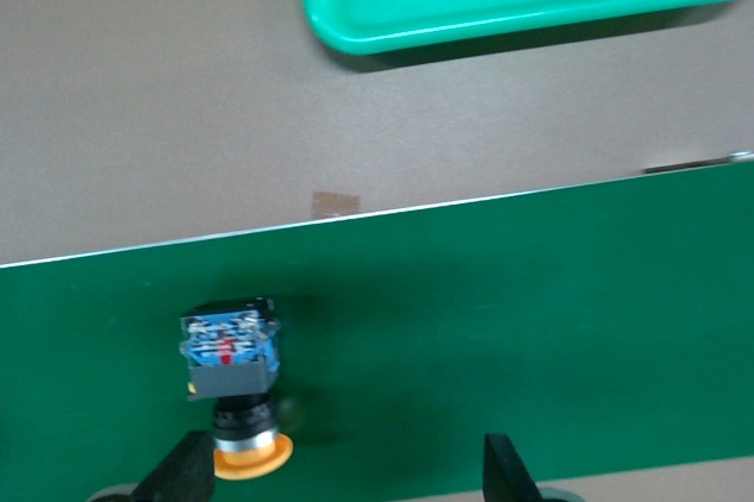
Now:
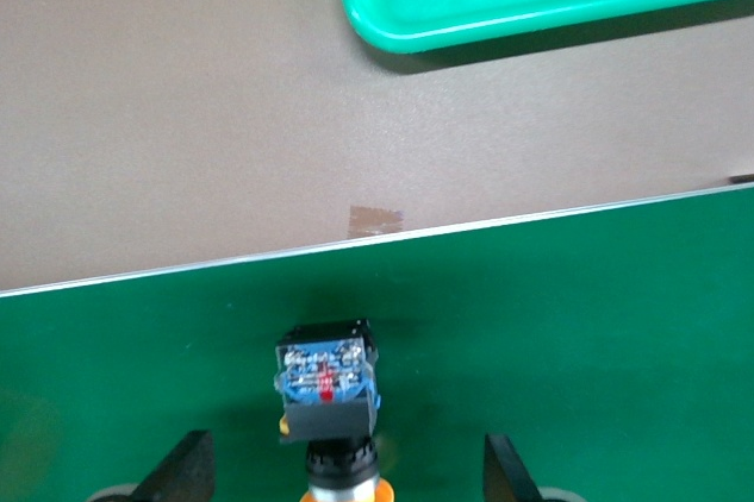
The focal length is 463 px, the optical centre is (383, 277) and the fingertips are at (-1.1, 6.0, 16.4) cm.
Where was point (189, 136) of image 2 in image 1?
[164, 125]
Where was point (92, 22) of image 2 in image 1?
[72, 16]
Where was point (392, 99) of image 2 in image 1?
[350, 95]
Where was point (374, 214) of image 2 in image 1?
[334, 199]
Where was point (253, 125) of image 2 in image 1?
[223, 116]
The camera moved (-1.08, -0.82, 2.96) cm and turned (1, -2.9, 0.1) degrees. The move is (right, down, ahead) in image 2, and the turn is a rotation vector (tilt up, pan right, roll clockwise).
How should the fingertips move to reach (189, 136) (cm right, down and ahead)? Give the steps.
Match in image 1: (164, 125)
Lens distortion: small
Corrected for the turn = (164, 125) rotated by (-1, 2.9, -0.1) degrees = (193, 137)
Shift in x = 193 − 189 = 4 px, too small to triangulate
Estimated depth ≈ 25.2 cm
Right of the camera = (x − centre x) × depth / focal length = (189 − 383) × 25.2 / 463 = -10.6 cm
Down from the camera = (y − centre y) × depth / focal length = (136 − 277) × 25.2 / 463 = -7.7 cm
Offset = (right, down, depth) − fingertips = (-10.6, -7.7, 25.2) − (-1.1, 6.0, 16.4) = (-9.5, -13.7, 8.8) cm
Would closing now pinch that exact spot? no
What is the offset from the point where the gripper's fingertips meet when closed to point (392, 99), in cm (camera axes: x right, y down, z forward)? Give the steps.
Match in image 1: (350, 95)
Lens distortion: small
Corrected for the turn = (350, 95) rotated by (-1, 2.9, -0.1) degrees = (373, 105)
Shift in x = 373 − 392 = -19 px
Pixels from centre = 373 − 383 = -10 px
Depth = (focal length × move right − pixels from centre × move ahead) / shift = (463 × (-1.08) − (-10) × 2.96) / (-19) = (-500.04 − (-29.6)) / (-19) = -470.44 / (-19) = 24.8 cm
Right of the camera = (x − centre x) × depth / focal length = (392 − 383) × 24.8 / 463 = 0.5 cm
Down from the camera = (y − centre y) × depth / focal length = (99 − 277) × 24.8 / 463 = -9.5 cm
Offset = (right, down, depth) − fingertips = (0.5, -9.5, 24.8) − (-1.1, 6.0, 16.4) = (1.6, -15.5, 8.4) cm
Would closing now pinch that exact spot? no
